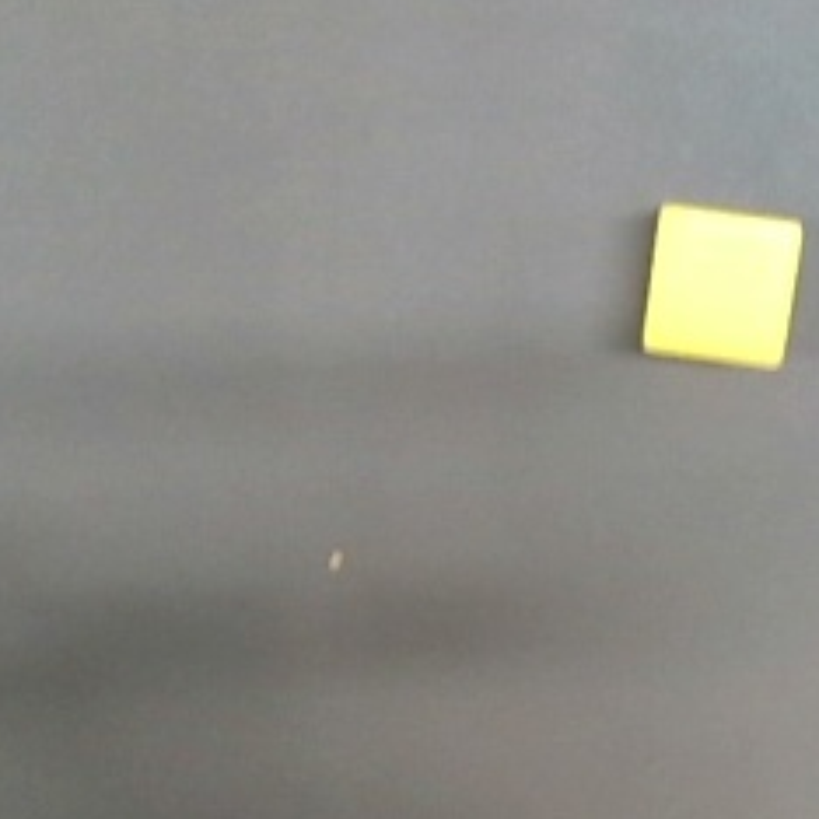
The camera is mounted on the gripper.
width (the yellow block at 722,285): 5.1 centimeters
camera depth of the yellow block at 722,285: 47.1 centimeters
